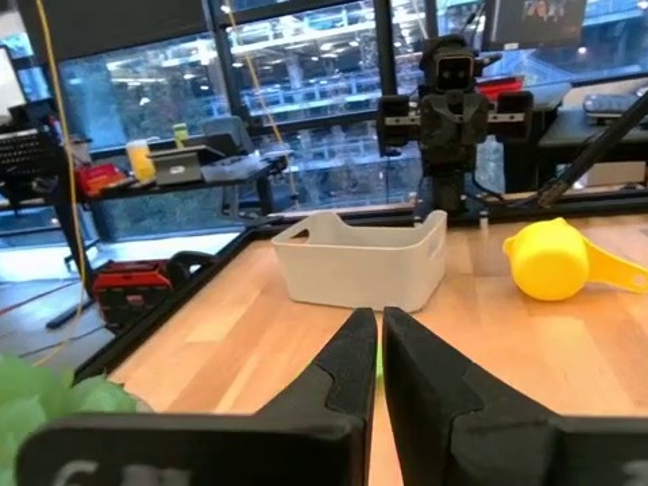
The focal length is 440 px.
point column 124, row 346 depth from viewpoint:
0.49 m.
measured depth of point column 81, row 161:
2.33 m.
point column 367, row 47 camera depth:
3.21 m.
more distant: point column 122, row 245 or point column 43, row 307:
Point column 122, row 245.
